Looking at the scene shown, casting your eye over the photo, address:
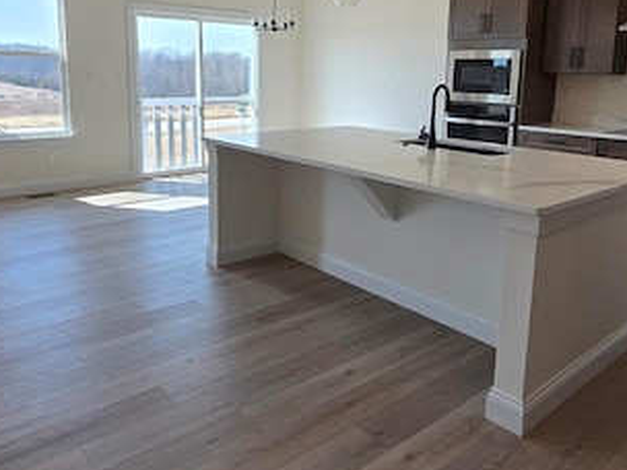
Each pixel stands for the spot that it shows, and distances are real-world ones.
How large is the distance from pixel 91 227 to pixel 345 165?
9.21 feet

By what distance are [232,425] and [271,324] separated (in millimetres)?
814

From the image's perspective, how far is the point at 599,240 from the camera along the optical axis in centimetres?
230

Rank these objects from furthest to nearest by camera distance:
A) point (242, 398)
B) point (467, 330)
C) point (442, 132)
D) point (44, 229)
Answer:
1. point (442, 132)
2. point (44, 229)
3. point (467, 330)
4. point (242, 398)

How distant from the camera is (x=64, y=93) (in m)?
5.68

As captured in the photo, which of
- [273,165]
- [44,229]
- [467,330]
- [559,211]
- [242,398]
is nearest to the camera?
[559,211]

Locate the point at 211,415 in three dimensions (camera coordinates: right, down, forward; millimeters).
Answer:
(-390, 669, 2229)

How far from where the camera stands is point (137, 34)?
19.5 feet

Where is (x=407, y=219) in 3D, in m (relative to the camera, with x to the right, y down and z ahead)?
(0.51, -0.10, 3.03)

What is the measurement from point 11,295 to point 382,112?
4.45 m

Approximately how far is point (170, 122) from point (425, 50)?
3096mm

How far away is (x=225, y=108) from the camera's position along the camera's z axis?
22.9ft

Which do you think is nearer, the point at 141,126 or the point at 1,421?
the point at 1,421

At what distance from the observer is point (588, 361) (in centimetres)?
245

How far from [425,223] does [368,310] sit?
0.58 m

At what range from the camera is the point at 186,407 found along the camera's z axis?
227 cm

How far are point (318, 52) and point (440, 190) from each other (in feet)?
18.0

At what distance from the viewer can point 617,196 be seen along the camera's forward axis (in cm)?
231

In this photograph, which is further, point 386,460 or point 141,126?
point 141,126

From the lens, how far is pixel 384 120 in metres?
6.44

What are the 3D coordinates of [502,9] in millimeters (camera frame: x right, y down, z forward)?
(1633, -1974, 4612)

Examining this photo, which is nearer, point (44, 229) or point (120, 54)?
point (44, 229)

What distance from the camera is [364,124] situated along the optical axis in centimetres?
673
